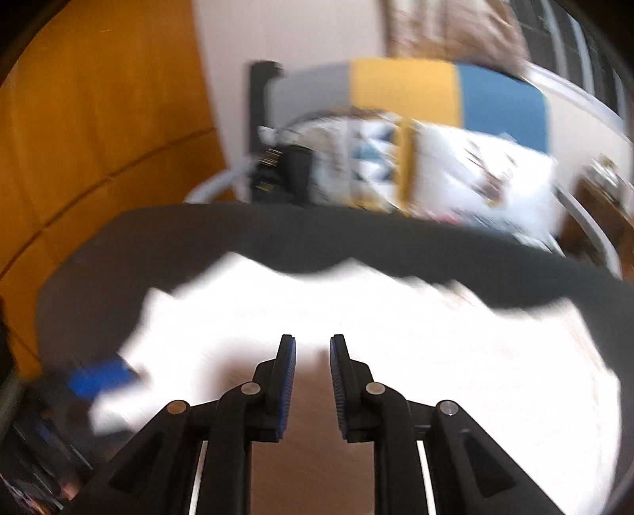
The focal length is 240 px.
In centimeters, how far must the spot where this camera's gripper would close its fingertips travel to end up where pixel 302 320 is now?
8.7

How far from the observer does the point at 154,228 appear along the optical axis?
50.8 centimetres

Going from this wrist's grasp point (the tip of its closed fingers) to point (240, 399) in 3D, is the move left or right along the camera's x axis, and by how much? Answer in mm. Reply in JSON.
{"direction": "left", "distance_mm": 25}

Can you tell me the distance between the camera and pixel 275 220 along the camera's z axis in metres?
0.412

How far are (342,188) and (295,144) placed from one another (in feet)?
0.690

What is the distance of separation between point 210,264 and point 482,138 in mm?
802

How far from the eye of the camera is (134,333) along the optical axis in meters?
0.262

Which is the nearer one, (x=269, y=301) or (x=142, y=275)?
(x=269, y=301)

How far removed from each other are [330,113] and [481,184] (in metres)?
0.546

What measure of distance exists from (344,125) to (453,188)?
0.386 metres

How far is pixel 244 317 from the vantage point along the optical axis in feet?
0.721

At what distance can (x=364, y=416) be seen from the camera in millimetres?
68

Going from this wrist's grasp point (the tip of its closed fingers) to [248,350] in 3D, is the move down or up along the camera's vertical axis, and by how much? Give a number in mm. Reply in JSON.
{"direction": "down", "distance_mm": 26}

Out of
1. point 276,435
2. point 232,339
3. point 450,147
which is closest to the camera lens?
point 276,435

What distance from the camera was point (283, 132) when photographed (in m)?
0.780

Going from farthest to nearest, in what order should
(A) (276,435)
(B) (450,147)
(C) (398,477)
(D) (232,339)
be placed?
(B) (450,147) > (D) (232,339) > (A) (276,435) > (C) (398,477)

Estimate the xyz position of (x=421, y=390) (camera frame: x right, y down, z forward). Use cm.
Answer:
(8.1, 8.5, 15.6)

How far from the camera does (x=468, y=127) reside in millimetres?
568

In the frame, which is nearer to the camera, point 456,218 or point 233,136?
point 456,218

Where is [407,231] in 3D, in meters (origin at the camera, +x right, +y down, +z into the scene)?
(0.139, -0.066, 0.334)

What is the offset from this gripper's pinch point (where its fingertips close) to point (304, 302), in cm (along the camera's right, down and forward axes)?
(-0.8, -1.2, 10.0)

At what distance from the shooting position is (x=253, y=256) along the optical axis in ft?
1.129

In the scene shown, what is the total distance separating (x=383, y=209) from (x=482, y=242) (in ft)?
1.612

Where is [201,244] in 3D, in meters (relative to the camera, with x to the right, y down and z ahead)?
(-0.194, -0.057, 0.396)

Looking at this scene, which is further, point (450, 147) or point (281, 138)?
point (281, 138)

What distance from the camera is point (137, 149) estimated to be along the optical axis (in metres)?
0.795

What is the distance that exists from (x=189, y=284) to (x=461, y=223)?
0.724m
